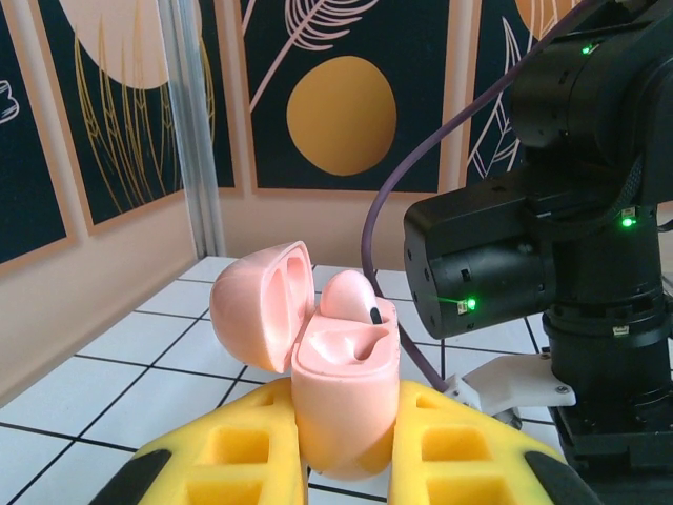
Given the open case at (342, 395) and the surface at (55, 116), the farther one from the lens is the surface at (55, 116).
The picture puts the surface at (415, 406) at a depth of 7.6 cm.
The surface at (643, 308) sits 20.4 cm from the camera.
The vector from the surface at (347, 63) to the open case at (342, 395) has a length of 63.9 cm.
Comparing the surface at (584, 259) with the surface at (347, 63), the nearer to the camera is the surface at (584, 259).
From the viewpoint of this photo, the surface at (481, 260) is 19.4 cm away.
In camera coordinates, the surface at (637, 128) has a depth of 16.1 cm.
